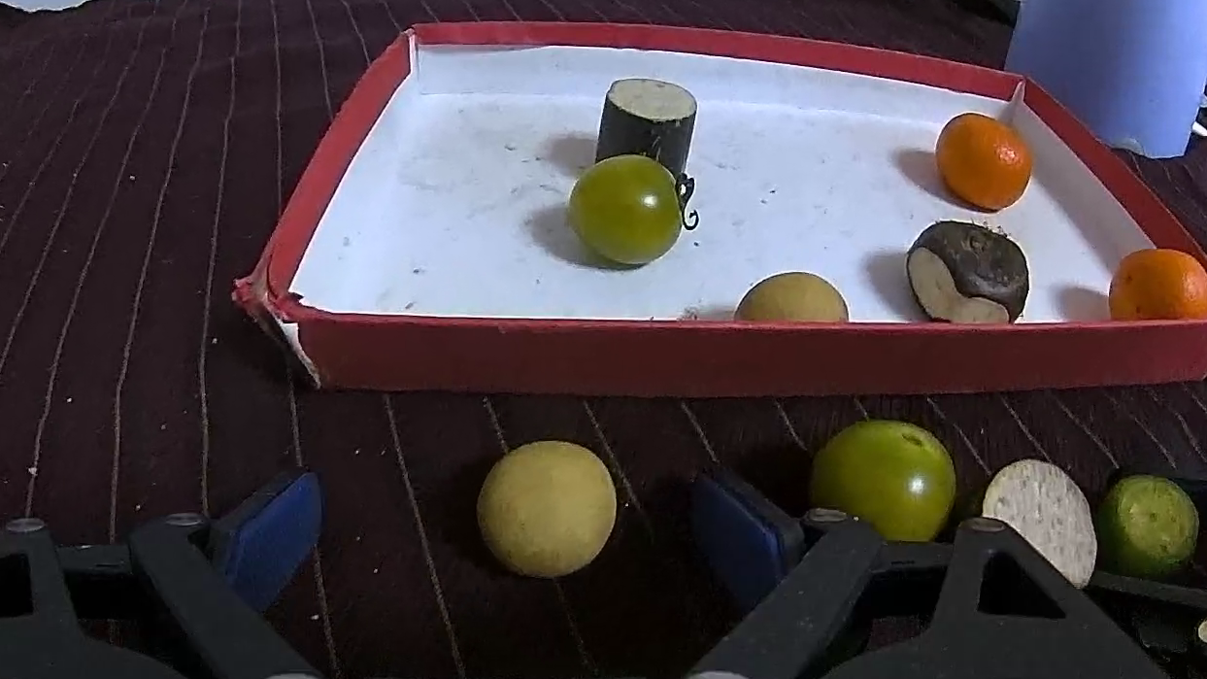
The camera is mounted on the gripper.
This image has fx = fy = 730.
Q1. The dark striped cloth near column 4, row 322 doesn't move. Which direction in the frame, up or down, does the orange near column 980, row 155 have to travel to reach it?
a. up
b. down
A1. b

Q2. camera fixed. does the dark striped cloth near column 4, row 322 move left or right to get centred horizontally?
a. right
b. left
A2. a

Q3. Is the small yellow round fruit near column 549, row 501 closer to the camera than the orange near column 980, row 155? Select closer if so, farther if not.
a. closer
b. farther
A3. a

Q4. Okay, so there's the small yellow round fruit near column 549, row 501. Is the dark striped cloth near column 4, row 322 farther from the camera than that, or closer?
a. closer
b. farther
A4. b

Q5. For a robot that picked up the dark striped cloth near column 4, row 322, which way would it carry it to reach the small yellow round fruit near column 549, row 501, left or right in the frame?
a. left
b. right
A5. b

